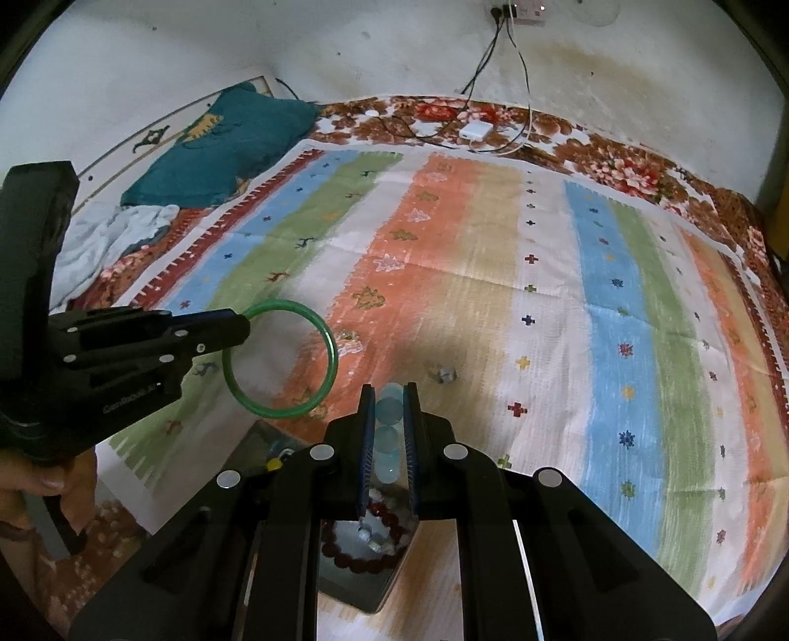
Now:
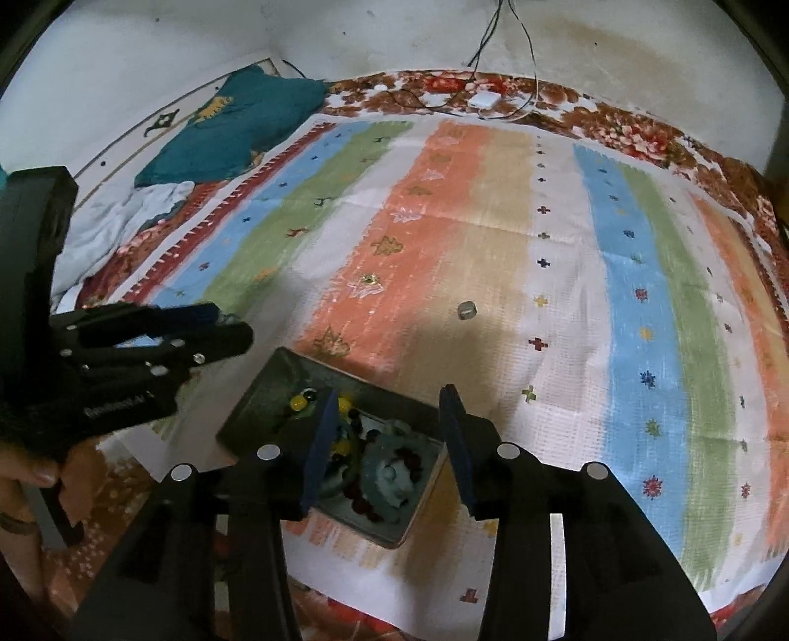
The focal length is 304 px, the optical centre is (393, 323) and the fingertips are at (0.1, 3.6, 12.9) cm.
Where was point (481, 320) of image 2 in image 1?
[460, 384]
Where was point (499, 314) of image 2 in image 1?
[479, 378]
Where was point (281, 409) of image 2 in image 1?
[258, 471]
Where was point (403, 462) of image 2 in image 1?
[381, 520]
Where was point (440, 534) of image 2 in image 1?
[415, 589]
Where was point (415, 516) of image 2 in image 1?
[397, 575]
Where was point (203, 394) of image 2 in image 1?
[182, 449]
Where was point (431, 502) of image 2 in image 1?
[412, 562]
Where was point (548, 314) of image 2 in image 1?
[529, 377]
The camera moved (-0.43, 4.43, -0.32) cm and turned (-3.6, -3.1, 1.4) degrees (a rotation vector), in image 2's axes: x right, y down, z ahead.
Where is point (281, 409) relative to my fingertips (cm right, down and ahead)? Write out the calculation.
Same point in image 1: (258, 471)
Lens distortion: too large to triangulate
Estimated depth ≈ 23.7 cm
Right of the camera ≈ -9.4 cm
Down from the camera ≈ 7.3 cm
From the fingertips = (right, down, depth) − fingertips = (-9.4, 7.3, 23.7) − (0.1, 3.6, 12.9) = (-9.5, 3.7, 10.8) cm
Is that point where the fingertips would close? no
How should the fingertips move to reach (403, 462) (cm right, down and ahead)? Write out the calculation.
Same point in image 1: (381, 520)
Lens distortion: too large to triangulate
Estimated depth ≈ 21.9 cm
Right of the camera ≈ 0.8 cm
Down from the camera ≈ 10.8 cm
From the fingertips = (right, down, depth) − fingertips = (0.8, 10.8, 21.9) − (0.1, 3.6, 12.9) = (0.7, 7.2, 9.0) cm
Is that point where the fingertips would close? no
